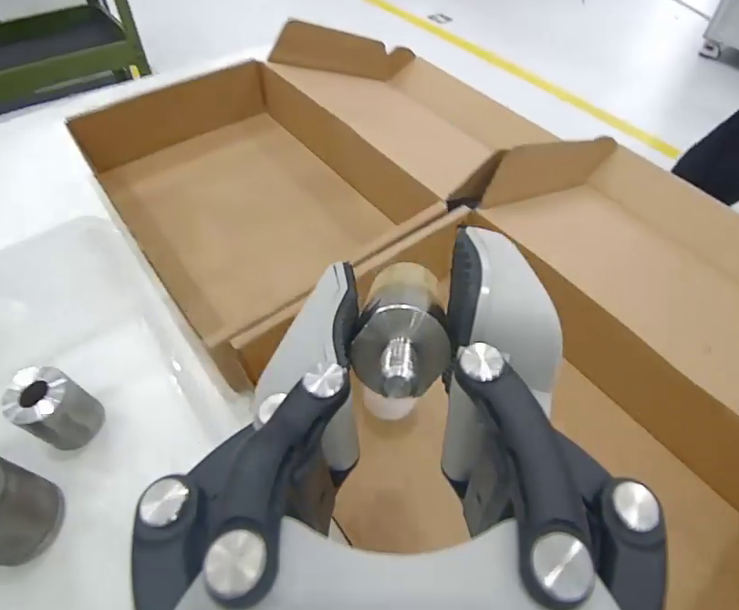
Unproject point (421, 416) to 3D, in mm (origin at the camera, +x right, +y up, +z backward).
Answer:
(37, -80, -319)

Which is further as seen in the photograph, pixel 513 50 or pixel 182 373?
pixel 513 50

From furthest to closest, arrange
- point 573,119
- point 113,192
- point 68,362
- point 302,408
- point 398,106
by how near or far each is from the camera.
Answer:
1. point 573,119
2. point 398,106
3. point 113,192
4. point 68,362
5. point 302,408

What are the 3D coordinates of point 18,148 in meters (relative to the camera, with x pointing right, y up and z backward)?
(-0.404, 0.180, -0.517)

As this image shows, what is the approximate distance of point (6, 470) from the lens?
9.95 inches

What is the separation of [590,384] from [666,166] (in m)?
1.479

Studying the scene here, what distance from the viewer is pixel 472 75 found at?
174.9 centimetres

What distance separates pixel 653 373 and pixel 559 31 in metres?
2.444

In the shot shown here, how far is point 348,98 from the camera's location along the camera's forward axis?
0.484 m

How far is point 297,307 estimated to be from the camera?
0.298 meters

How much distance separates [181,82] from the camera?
46.4cm

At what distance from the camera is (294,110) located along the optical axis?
485mm

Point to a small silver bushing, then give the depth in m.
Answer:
(51, 407), 0.284 m

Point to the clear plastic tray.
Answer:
[58, 275]

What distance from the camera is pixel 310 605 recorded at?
0.058 metres

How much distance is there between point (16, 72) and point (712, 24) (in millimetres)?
2739

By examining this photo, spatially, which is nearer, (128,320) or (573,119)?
(128,320)

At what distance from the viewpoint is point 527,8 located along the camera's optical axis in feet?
7.346

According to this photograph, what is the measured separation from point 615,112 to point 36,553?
1986 mm
